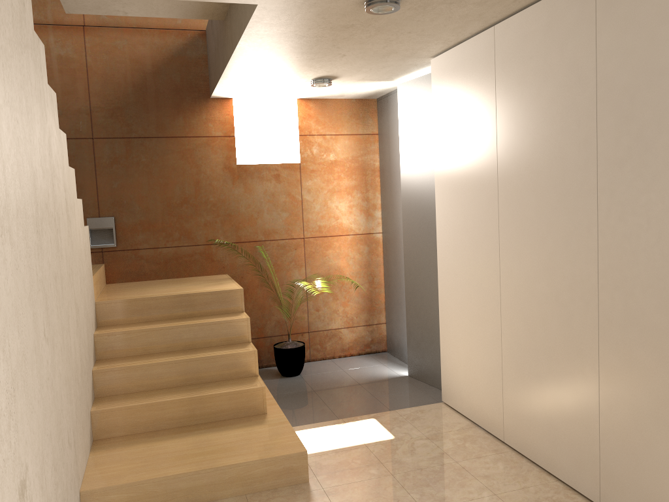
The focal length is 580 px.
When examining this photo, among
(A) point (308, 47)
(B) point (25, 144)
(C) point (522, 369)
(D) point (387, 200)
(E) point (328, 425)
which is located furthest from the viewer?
(D) point (387, 200)

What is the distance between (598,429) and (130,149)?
164 inches

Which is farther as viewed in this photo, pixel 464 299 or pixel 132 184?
pixel 132 184

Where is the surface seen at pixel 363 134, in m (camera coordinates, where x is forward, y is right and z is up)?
(5.66, 0.28, 1.14)

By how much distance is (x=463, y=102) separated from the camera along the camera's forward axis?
12.1ft

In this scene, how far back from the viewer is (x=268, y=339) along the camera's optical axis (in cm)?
552

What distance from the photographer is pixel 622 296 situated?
2543mm

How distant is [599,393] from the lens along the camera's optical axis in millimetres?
2729

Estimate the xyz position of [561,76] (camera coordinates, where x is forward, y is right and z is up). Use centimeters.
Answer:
(282, 110, 85)

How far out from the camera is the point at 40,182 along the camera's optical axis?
7.94ft

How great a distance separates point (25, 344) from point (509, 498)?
2.34m

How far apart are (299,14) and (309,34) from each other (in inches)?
14.8

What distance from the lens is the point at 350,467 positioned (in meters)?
3.33

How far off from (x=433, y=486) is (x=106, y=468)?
1.73 metres

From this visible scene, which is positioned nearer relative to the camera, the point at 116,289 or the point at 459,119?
the point at 459,119

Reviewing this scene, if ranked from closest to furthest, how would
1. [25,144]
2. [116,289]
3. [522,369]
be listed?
[25,144]
[522,369]
[116,289]

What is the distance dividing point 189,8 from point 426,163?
6.77 feet

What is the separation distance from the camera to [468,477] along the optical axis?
3144mm

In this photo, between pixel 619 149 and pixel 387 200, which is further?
pixel 387 200

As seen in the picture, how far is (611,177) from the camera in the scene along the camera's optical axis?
2559 millimetres

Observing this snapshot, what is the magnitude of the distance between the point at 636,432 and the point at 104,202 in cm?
430

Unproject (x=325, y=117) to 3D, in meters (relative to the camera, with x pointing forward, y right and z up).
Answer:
(5.53, -0.08, 1.27)

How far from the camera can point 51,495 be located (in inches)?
86.1
